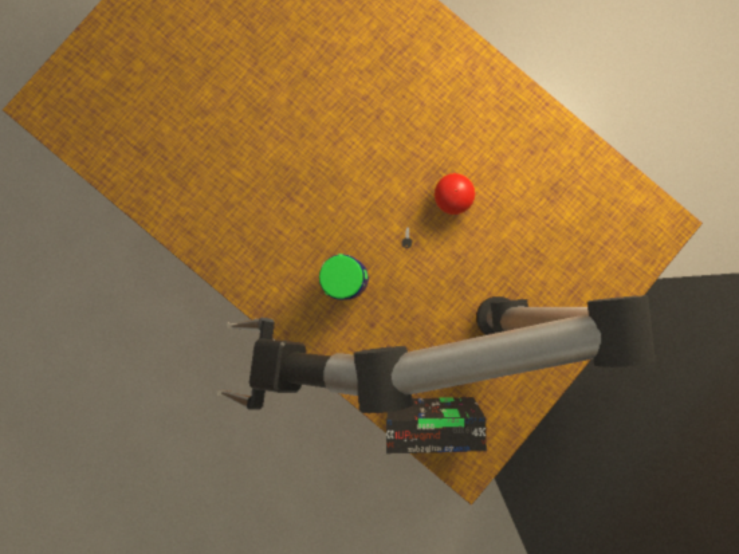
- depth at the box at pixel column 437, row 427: 104.6 cm.
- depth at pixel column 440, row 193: 120.9 cm.
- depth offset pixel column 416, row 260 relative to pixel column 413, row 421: 22.3 cm.
